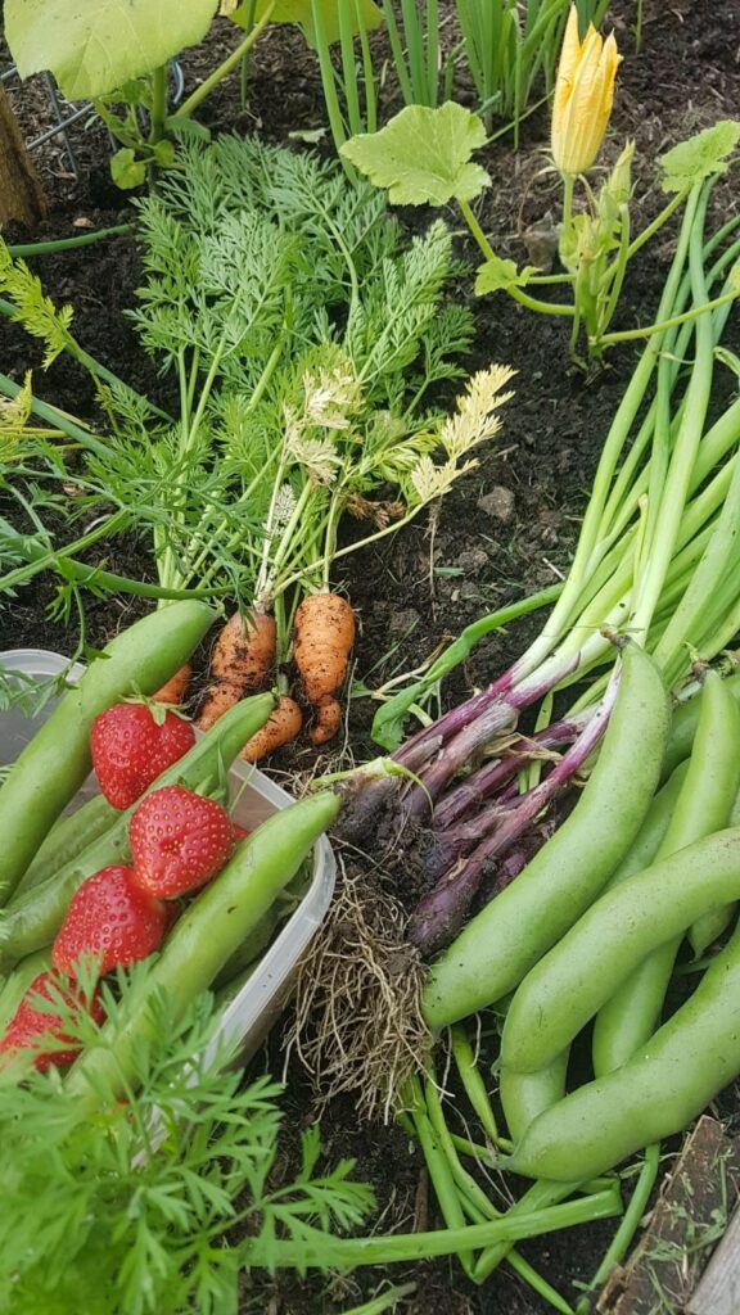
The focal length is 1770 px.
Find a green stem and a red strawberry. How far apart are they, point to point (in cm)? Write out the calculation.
Green stem: at (433, 1239), depth: about 56.5 cm
Red strawberry: at (109, 922), depth: about 55.2 cm
Difference across the image: about 14.5 cm
Depth difference = 56.5 - 55.2 = 1.3 cm
Total distance = sqrt(difference across the image^2 + depth difference^2) = sqrt(14.5^2 + 1.3^2) = 14.6 cm
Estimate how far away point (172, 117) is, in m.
0.85
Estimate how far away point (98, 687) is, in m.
0.61
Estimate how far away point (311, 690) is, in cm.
69.2
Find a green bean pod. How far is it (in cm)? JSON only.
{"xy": [562, 858], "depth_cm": 60.2}
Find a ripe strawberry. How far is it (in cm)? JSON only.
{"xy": [177, 840], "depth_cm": 55.4}
